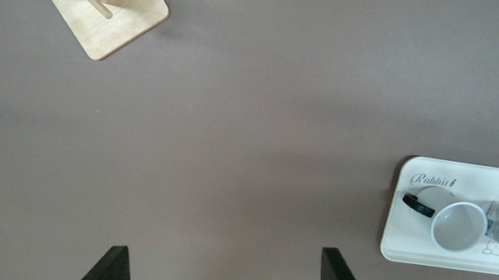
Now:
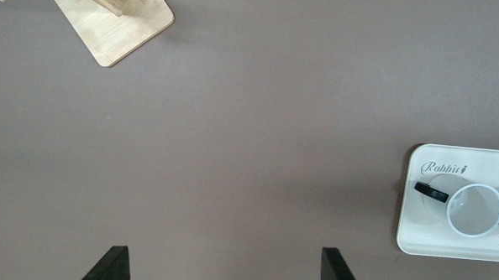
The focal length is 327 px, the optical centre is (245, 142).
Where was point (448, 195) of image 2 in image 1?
[434, 211]
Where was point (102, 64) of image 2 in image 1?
[92, 57]
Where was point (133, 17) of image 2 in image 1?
[126, 9]
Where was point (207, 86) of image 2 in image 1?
[201, 86]
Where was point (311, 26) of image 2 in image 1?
[312, 29]
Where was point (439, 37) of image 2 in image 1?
[443, 49]
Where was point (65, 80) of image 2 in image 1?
[53, 70]
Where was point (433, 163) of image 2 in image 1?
[424, 175]
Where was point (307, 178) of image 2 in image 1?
[296, 183]
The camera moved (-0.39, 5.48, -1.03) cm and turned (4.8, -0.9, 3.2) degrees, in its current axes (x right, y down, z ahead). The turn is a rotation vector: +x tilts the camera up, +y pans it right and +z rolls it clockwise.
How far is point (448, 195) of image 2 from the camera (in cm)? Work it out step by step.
Match in image 1: (434, 211)
Lens distortion: small
Without the rotation = (434, 211) rotated by (-4.8, 0.9, -3.2) degrees = (449, 230)
Disparity in y = 230 − 195 = 35 px
Pixels from centre = 230 − 142 = 88 px
Depth = (focal length × move down − pixels from centre × move ahead) / disparity = (327 × 5.48 − 88 × (-1.03)) / 35 = (1791.96 − (-90.64)) / 35 = 1882.6 / 35 = 53.8 cm
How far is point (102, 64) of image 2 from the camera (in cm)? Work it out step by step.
Match in image 1: (92, 57)
Lens distortion: small
Without the rotation = (92, 57) rotated by (-4.8, 0.9, -3.2) degrees = (97, 94)
Disparity in y = 94 − 64 = 30 px
Pixels from centre = 94 − 142 = -48 px
Depth = (focal length × move down − pixels from centre × move ahead) / disparity = (327 × 5.48 − (-48) × (-1.03)) / 30 = (1791.96 − 49.44) / 30 = 1742.52 / 30 = 58.1 cm
